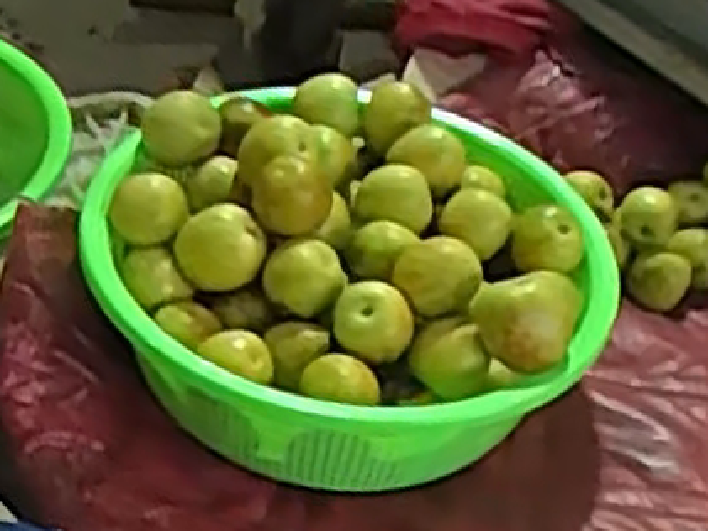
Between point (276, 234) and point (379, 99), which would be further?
point (379, 99)

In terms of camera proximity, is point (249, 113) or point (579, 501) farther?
point (249, 113)

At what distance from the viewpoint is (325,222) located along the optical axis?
63.6cm

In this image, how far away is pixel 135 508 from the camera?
0.587 m

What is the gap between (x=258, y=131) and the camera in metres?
0.674

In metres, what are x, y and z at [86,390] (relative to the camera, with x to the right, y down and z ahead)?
(-0.135, 0.063, 0.649)

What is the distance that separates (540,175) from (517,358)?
151mm

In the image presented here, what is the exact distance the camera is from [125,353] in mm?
666

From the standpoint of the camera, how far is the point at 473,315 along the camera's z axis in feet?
1.981

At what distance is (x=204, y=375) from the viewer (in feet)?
1.860

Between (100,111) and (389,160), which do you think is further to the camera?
(100,111)

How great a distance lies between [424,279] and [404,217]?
78mm

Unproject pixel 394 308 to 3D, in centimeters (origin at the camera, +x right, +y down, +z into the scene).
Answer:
(1.9, 2.0, 60.9)

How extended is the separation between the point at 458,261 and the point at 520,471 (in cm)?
12.8

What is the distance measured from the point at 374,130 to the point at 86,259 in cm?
20.0

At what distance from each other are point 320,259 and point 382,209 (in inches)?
3.08

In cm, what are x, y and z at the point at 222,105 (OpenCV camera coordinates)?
(-7.2, -8.9, 70.9)

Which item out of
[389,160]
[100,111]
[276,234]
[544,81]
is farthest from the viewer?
[100,111]

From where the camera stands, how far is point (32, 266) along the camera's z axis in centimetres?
65.1

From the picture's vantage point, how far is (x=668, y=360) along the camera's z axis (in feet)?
2.379

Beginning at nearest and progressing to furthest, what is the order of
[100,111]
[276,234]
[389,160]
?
[276,234], [389,160], [100,111]

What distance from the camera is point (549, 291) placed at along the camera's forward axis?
0.610m

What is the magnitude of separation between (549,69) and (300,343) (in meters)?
0.330
